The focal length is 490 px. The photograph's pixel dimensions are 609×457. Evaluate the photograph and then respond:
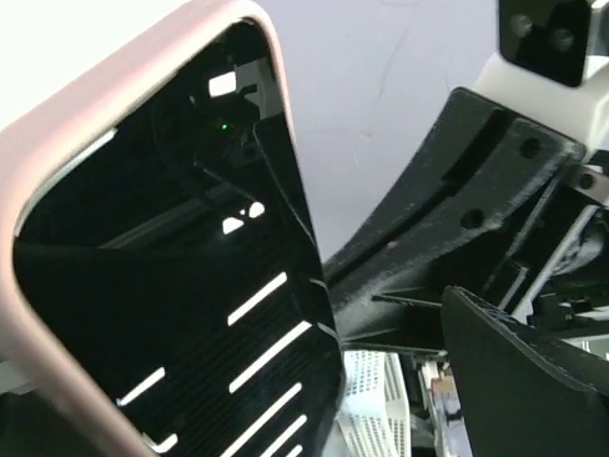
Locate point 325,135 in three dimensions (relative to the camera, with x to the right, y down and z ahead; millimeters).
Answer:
(34, -150, 794)

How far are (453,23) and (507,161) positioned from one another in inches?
22.09

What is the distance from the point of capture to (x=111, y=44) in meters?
0.45

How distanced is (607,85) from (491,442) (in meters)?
0.15

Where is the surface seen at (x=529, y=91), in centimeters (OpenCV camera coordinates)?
(9.4, -5.7, 20.2)

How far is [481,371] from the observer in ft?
0.37

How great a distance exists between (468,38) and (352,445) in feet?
2.52

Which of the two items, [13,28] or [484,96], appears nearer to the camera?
[484,96]

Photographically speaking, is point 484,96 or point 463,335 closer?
point 463,335

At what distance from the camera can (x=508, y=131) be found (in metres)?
0.19

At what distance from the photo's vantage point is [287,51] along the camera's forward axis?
73.5cm

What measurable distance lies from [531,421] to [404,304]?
0.11 meters

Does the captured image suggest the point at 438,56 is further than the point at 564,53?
Yes

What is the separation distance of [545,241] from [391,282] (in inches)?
2.81

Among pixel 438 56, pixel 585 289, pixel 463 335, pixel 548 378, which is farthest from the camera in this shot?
pixel 438 56

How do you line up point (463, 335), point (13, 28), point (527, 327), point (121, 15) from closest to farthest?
point (527, 327) → point (463, 335) → point (13, 28) → point (121, 15)

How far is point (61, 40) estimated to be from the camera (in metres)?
0.39

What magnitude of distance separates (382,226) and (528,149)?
0.06 m

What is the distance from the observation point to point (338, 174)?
2.710 feet

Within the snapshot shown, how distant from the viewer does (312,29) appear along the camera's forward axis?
0.71m

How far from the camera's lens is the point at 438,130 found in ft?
0.69

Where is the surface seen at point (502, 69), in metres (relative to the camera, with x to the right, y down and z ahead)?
(0.085, -0.068, 0.209)

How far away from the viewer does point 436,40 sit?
2.259ft
